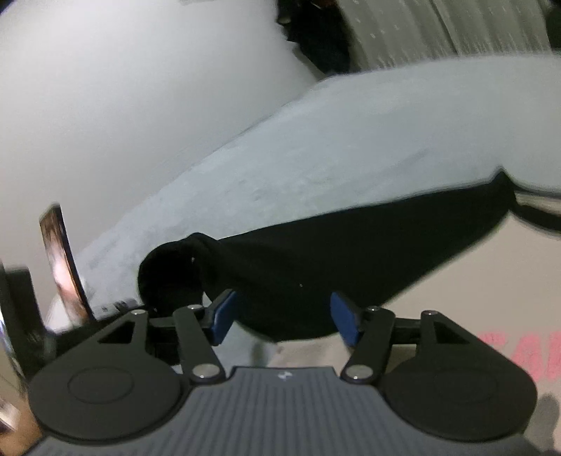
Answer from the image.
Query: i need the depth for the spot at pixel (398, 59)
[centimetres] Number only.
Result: 170.8
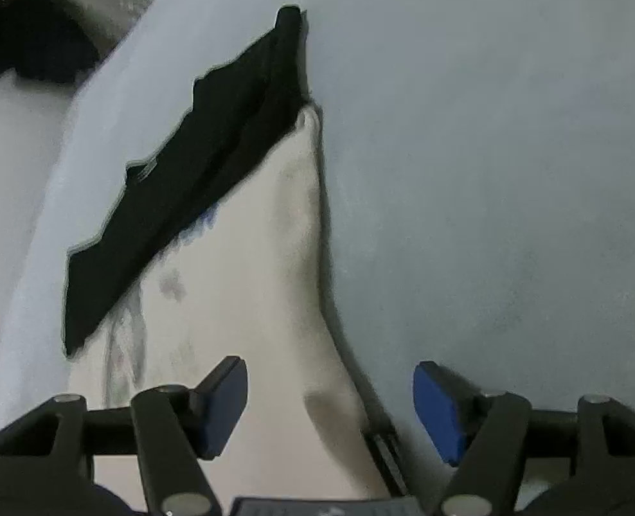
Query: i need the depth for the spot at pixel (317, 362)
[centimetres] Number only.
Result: 19.0
